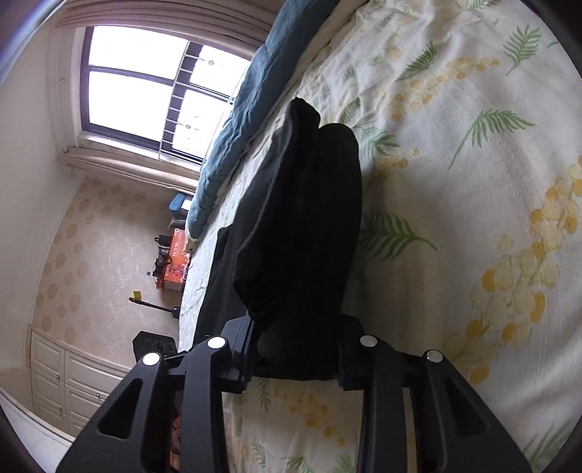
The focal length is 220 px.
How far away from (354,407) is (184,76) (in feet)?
6.04

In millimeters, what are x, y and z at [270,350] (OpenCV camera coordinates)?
(-9, 44, 85)

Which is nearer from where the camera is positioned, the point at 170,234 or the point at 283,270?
the point at 283,270

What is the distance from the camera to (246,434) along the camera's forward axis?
189mm

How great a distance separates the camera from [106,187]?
1895mm

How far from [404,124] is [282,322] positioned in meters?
0.15

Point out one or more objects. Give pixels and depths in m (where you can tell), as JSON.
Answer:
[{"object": "window", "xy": [146, 95]}, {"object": "floral bedspread", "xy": [473, 182], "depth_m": 0.078}, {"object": "pants", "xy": [302, 226], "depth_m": 0.098}]

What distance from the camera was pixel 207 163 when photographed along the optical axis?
81.1 cm

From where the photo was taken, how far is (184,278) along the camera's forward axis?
1772mm

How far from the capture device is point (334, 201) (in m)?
0.11

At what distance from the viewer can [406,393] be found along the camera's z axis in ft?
0.24

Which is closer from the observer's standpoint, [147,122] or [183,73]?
[183,73]

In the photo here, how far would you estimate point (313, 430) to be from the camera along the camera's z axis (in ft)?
0.38

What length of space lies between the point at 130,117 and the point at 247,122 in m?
1.80

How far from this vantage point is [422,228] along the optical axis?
10.2cm

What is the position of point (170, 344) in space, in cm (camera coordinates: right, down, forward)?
(-21.6, 17.7, 32.3)

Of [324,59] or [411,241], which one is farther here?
[324,59]

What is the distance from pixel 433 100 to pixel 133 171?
93.36 inches
